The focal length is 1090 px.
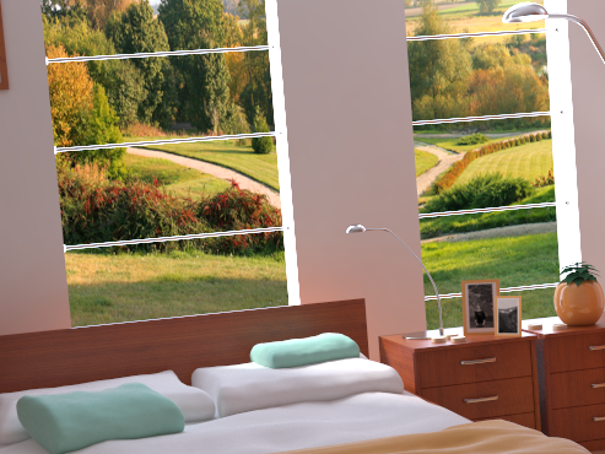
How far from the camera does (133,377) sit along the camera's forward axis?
3.67 metres

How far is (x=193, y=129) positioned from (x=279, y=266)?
938 millimetres

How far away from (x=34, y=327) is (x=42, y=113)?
0.80m

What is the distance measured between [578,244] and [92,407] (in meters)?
2.34

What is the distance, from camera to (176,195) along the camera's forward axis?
245 inches

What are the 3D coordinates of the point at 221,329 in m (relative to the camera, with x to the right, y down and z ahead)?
(-0.29, 0.37, 3.93)

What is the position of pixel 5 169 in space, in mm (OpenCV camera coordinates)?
(-1100, -212, 3978)

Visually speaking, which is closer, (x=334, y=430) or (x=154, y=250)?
(x=334, y=430)

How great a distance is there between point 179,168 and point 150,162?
17 centimetres

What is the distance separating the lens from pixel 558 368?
378 centimetres

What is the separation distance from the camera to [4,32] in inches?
156

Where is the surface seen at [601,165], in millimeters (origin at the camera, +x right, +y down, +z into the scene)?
(1219, -250, 4568)

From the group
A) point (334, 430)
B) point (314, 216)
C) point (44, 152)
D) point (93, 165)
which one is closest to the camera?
point (334, 430)

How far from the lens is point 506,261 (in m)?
6.41

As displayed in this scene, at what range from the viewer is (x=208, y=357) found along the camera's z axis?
3.92 meters

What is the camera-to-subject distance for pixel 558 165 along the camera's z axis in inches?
184

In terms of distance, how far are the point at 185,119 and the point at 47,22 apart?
94 cm

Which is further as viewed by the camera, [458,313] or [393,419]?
[458,313]

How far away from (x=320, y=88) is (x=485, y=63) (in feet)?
7.69

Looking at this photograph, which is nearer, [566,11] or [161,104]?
[566,11]

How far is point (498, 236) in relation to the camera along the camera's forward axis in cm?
640

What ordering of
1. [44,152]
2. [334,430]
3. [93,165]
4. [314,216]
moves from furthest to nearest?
[93,165]
[314,216]
[44,152]
[334,430]

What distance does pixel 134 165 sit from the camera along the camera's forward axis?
20.2 ft
